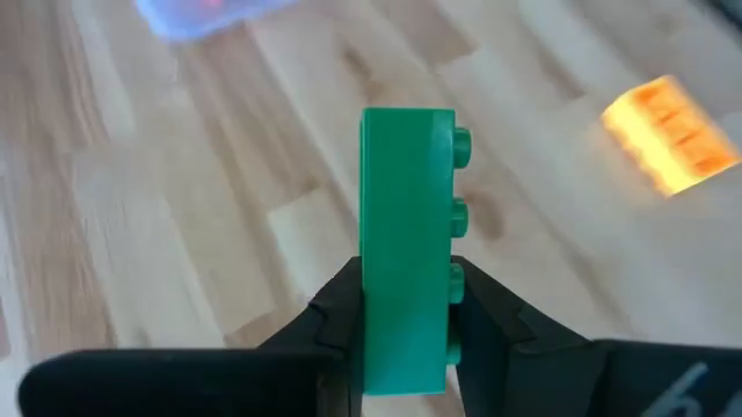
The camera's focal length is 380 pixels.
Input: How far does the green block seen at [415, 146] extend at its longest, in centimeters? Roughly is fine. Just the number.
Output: 6
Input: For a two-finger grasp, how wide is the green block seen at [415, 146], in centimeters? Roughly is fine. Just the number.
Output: 2
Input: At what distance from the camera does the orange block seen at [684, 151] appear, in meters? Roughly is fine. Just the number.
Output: 0.21
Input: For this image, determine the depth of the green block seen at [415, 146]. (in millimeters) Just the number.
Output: 82
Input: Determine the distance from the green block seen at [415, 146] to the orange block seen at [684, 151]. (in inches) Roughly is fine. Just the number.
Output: 8
